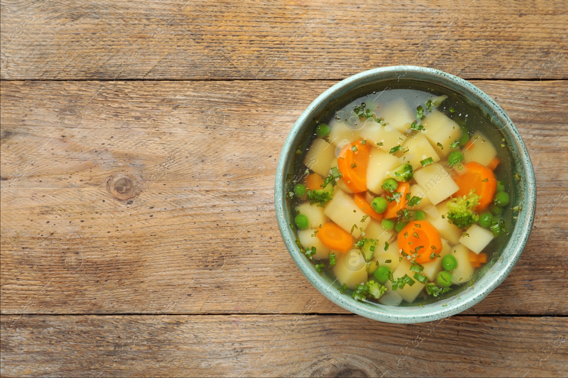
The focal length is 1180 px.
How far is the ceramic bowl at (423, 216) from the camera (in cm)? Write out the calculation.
Opposite edges: (274, 193), (535, 193)
Physical size ≈ 15.8 cm
Size in pixels = 535 − 274 = 261 px
Depth = focal length × physical size ÷ size in pixels = 1180 × 15.8 ÷ 261 = 71.4 cm
